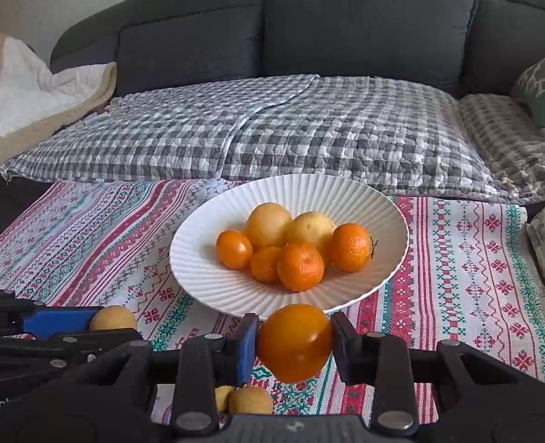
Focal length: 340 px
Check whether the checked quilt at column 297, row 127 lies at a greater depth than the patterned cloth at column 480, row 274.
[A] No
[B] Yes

B

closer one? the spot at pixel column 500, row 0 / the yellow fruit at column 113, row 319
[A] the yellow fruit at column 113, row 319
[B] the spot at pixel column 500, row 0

A

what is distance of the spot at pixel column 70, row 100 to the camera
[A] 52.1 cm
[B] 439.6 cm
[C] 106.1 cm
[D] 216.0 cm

C

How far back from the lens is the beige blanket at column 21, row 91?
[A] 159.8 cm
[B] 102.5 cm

B

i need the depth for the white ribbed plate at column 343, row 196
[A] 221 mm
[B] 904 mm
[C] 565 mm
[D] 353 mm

D

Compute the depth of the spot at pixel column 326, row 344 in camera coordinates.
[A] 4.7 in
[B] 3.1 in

A

